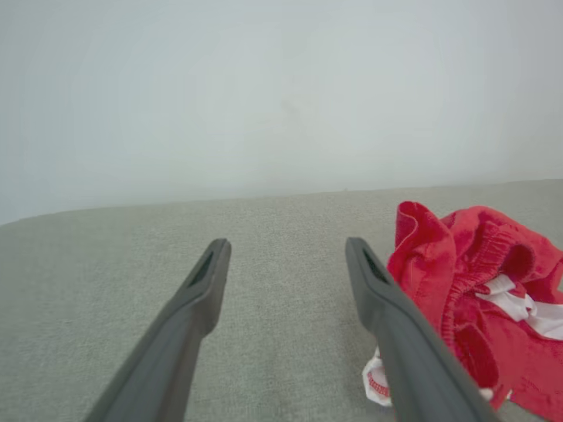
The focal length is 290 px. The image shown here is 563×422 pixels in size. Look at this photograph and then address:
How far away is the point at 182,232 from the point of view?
0.336 metres

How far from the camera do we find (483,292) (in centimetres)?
20.7

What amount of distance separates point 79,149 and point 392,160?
23.43 inches

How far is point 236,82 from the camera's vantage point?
47.2 cm

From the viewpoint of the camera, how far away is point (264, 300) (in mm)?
251

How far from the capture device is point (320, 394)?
0.190 m

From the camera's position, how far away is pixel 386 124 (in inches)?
22.27

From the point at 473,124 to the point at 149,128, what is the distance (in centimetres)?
64.5

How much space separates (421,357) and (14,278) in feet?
1.207

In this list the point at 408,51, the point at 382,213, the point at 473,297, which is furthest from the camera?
the point at 408,51

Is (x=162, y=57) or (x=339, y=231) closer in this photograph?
(x=339, y=231)

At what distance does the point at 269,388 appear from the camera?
7.58 inches

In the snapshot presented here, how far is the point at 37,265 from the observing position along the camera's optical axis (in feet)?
0.959

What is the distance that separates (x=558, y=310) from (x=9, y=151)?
74.2 centimetres

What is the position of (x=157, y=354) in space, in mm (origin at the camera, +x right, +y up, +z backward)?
(-26, -30, -61)

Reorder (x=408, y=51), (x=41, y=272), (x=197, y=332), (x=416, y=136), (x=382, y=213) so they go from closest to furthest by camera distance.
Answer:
1. (x=197, y=332)
2. (x=41, y=272)
3. (x=382, y=213)
4. (x=408, y=51)
5. (x=416, y=136)

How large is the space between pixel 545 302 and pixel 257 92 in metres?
0.456

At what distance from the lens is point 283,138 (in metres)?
0.539

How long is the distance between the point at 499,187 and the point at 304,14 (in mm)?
426

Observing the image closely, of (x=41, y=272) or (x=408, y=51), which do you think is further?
(x=408, y=51)

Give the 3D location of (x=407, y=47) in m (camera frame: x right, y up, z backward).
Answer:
(0.221, 0.286, -0.493)

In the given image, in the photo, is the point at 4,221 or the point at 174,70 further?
the point at 4,221

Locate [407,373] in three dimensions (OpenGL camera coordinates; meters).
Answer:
(0.027, -0.034, -0.061)
